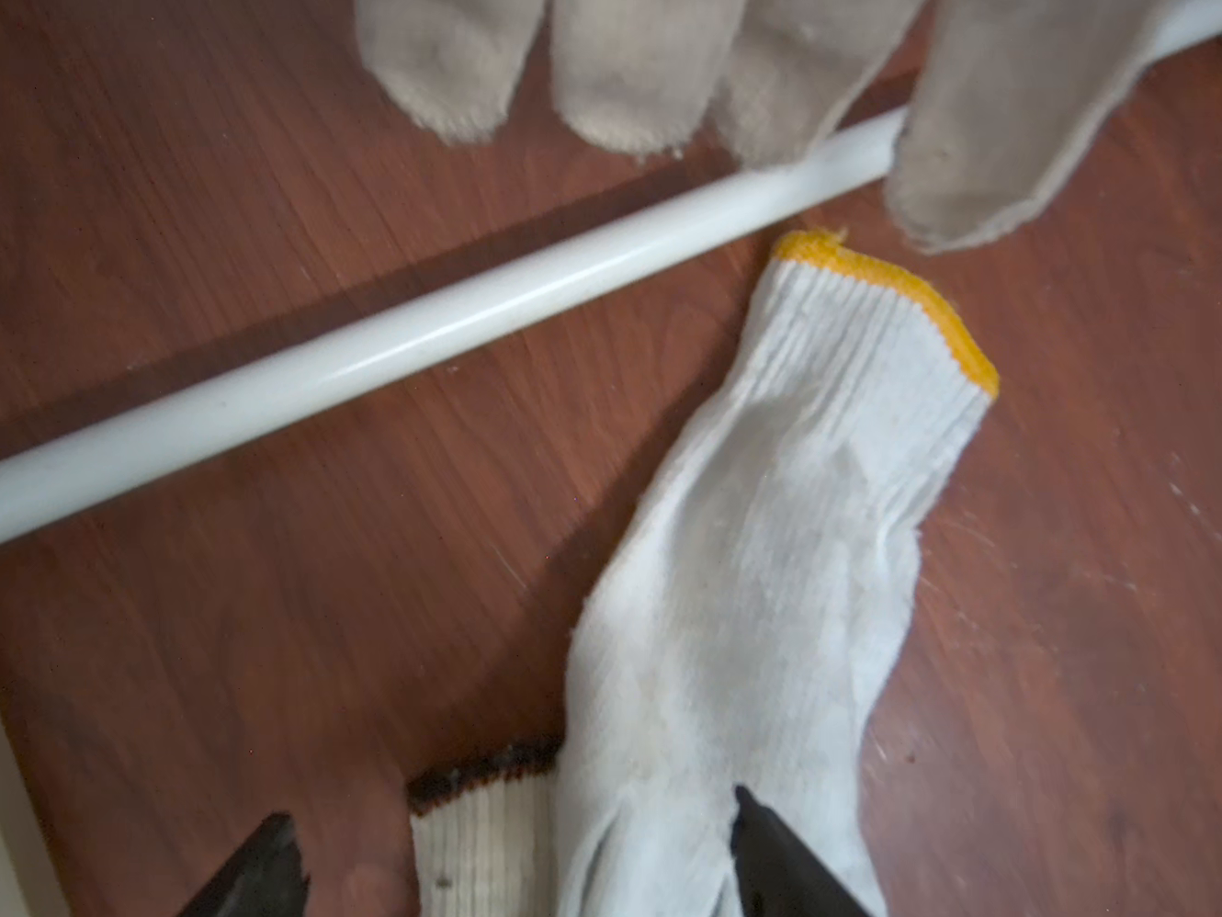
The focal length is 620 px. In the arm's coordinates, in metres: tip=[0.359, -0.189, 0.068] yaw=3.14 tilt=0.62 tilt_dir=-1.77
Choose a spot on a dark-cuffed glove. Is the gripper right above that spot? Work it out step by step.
Dark-cuffed glove: pixel (478, 867)
Going straight down, the gripper lands at: (499, 754)
Gap right in the image ≈ -0.005 m
Gap up in the image ≈ -0.019 m
Image right, in the arm's axes = (cos(yaw), sin(yaw)) = (cos(3.14), sin(3.14)) = (-1.000, 0.002)
Image up, in the arm's axes = (-sin(yaw), cos(yaw)) = (-0.002, -1.000)
Move = gap right × image right + gap up × image up = -0.005 × (-1.000, 0.002) + (-0.019) × (-0.002, -1.000) = (0.005, 0.019) m
Target = tip + move = (0.359, -0.189) + (0.005, 0.019) = (0.364, -0.170) m
Distance to move = √(0.005² + 0.019²) = 0.01965 m
Lined up (within 0.02 m)? 0.01965 < 0.02, so yes
